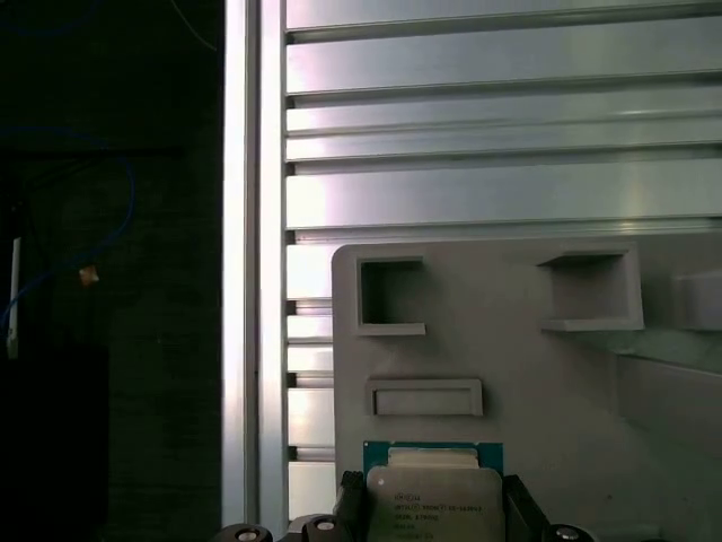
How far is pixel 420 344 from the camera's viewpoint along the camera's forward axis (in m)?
0.23

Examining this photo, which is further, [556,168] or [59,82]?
[59,82]

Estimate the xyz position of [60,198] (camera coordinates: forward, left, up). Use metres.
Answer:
(1.175, 0.802, 0.208)

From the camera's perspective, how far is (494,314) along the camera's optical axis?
233 millimetres

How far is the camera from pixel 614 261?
0.665 feet

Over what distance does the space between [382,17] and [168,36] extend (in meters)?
1.17

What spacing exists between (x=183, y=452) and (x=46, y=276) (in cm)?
58.7

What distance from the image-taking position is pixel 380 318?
0.24 metres

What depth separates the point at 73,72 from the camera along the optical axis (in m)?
1.20

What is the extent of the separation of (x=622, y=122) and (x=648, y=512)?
0.20m

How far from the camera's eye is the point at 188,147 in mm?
1155

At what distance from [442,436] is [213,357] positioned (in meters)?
0.98

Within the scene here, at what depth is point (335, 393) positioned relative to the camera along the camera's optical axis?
0.24 metres

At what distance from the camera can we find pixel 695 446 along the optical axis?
16.4cm

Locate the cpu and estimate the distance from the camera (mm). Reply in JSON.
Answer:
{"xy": [434, 501], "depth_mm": 123}

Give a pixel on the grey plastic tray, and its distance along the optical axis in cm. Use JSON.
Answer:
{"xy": [542, 374], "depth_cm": 22.8}

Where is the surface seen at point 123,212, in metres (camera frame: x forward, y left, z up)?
(1.159, 0.623, 0.166)

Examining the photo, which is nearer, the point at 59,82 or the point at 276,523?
the point at 276,523

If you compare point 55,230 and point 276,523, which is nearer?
point 276,523
